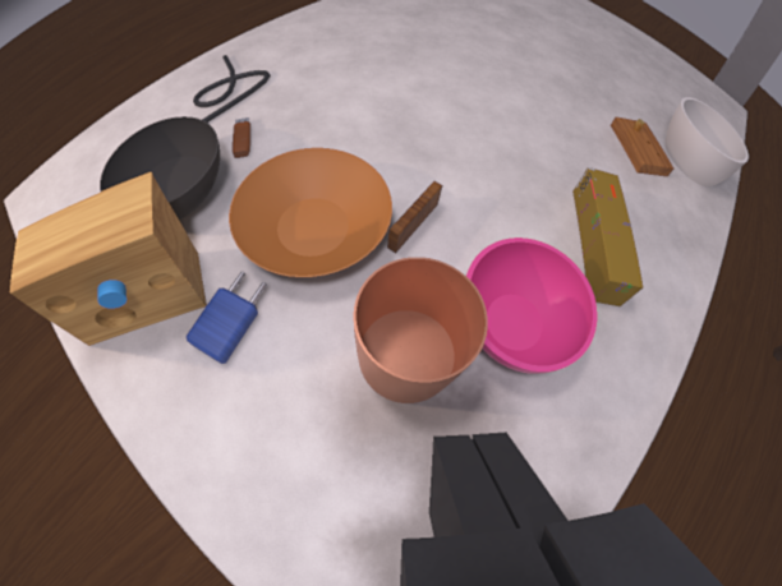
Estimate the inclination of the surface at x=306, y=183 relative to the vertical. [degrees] 52
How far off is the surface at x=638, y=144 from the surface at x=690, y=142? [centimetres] 6.7
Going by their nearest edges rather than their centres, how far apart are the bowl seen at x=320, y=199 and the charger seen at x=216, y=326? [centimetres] 1.5
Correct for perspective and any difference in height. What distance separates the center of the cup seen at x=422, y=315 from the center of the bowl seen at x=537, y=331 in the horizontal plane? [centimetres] 8.2
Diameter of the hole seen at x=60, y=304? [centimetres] 2.2
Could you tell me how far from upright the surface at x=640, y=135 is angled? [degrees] 86
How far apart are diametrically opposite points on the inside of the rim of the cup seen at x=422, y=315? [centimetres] 6.7
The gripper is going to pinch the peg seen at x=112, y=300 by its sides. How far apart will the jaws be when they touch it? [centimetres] 1.9
